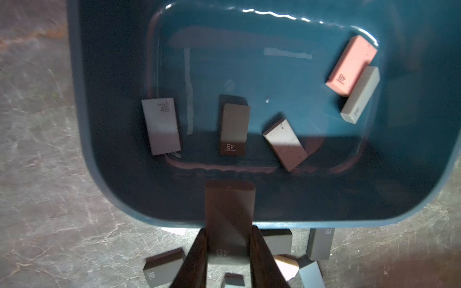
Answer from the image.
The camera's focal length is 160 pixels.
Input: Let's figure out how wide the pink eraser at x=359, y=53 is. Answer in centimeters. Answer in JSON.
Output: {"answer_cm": 2.4}
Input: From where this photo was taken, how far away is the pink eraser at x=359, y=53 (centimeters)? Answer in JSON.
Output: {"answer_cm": 14.6}
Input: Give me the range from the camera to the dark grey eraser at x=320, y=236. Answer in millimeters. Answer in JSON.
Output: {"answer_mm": 189}
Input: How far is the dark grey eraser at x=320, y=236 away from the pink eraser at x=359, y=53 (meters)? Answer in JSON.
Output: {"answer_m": 0.184}
